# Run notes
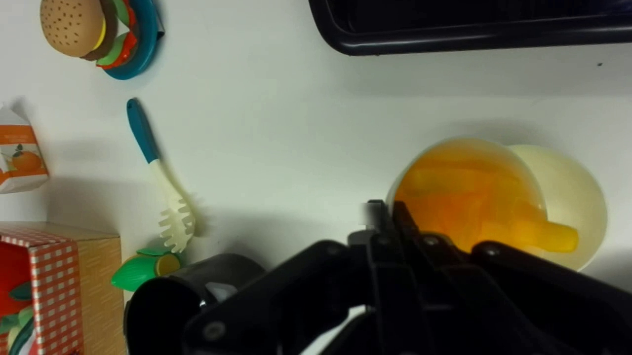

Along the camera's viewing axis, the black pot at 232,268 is 29.3 centimeters out.
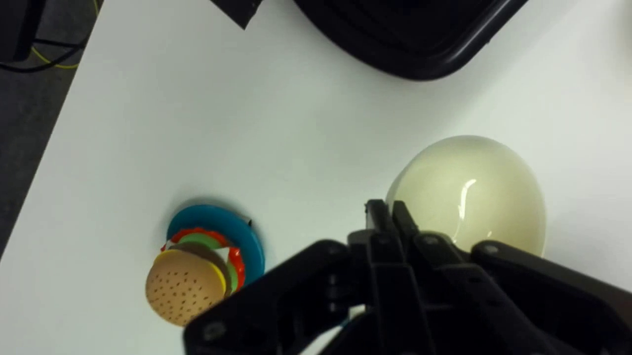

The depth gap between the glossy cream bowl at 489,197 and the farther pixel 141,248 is 17.7 centimeters.
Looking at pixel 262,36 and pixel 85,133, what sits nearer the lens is pixel 262,36.
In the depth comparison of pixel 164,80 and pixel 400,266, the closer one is pixel 400,266.
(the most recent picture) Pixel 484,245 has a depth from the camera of 12.3 centimeters.
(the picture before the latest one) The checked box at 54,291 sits 33.5 centimeters from the camera.
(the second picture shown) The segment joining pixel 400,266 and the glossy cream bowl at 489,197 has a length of 10.5 centimeters.
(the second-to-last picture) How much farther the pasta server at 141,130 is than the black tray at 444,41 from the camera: 14.2 centimeters.
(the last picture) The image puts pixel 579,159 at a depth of 24.4 centimeters.
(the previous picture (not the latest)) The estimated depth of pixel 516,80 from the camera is 23.5 centimeters.
